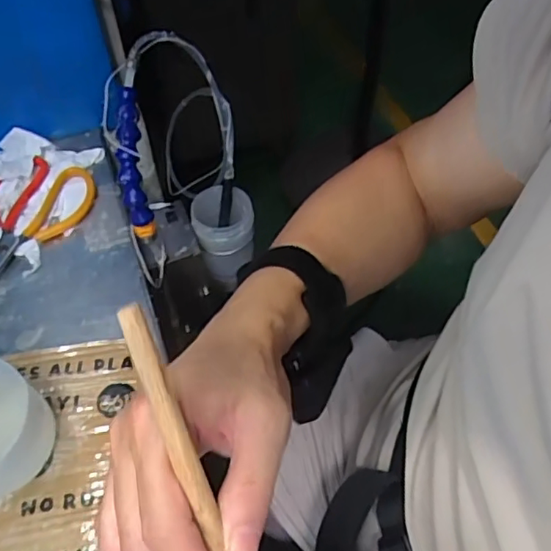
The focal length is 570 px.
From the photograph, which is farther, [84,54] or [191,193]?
[191,193]

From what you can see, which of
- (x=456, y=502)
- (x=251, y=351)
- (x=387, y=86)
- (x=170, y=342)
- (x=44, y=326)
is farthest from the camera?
(x=387, y=86)

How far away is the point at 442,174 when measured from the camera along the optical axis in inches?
15.01

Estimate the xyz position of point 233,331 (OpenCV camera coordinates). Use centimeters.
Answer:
(-2.2, 2.9, 29.8)

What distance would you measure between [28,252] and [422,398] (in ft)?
1.401

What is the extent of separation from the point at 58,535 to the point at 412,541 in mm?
254

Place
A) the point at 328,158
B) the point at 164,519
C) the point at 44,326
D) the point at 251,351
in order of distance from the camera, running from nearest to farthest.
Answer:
the point at 164,519
the point at 251,351
the point at 44,326
the point at 328,158

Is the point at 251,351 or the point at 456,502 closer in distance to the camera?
the point at 251,351

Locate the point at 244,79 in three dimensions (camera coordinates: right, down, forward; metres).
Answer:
(-0.080, -0.500, 1.475)

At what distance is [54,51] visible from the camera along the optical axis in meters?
0.655

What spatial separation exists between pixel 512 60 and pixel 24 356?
0.442 m

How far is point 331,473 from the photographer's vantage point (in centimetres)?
56.8

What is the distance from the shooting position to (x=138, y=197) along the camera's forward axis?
22.90 inches

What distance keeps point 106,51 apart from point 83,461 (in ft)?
1.620

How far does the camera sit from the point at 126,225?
2.016 feet

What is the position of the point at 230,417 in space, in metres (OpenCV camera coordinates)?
(-0.020, 0.063, 0.252)

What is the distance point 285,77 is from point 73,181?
1053 millimetres

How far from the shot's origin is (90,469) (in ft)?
1.454

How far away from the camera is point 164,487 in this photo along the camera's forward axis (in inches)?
8.76

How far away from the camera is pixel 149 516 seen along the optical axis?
0.719 ft

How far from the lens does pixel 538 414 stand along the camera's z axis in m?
0.244

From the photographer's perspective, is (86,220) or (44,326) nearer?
(44,326)

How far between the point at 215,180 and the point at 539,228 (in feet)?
1.880
